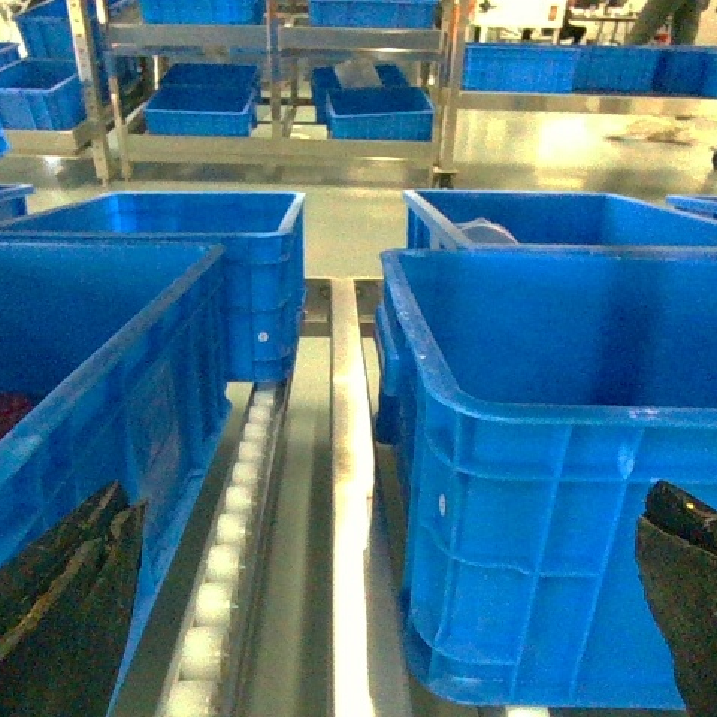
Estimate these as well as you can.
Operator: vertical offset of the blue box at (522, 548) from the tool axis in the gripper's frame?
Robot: down: 0.126 metres
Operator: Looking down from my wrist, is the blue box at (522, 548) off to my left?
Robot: no
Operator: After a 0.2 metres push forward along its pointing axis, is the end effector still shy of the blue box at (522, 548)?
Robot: no
